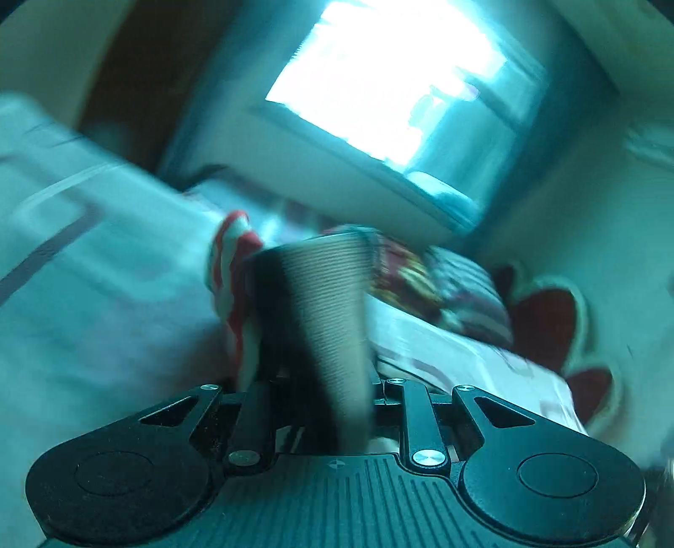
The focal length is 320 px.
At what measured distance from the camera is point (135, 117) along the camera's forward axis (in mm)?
1360

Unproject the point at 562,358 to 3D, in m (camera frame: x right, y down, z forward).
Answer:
(1.198, 0.352, 1.361)

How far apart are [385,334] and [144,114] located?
191.1cm

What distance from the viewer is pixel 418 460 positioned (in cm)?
6.3

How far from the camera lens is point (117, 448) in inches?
2.19

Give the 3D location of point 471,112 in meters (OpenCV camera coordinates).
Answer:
(0.965, -1.343, 1.893)

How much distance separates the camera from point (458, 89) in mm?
1752

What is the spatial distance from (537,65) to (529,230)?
1.285m

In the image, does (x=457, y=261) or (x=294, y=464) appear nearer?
(x=294, y=464)

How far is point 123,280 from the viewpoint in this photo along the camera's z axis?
252 mm

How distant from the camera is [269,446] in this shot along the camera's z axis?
0.223 ft

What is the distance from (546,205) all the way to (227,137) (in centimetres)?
226.7

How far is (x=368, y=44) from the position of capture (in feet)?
5.029

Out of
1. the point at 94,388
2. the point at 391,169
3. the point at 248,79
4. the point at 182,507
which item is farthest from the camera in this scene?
the point at 391,169

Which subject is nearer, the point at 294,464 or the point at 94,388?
the point at 294,464

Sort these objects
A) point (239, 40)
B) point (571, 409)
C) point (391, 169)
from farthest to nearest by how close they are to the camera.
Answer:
point (391, 169)
point (239, 40)
point (571, 409)

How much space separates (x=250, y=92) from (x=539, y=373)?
186.3 cm

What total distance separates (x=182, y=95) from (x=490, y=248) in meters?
2.280

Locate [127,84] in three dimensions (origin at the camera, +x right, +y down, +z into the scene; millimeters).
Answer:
(-1302, -1275, 1243)

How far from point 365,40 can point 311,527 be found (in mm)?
2224

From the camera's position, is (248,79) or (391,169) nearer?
(248,79)

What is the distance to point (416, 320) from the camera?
56.2 centimetres

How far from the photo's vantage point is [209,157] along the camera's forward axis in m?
1.593
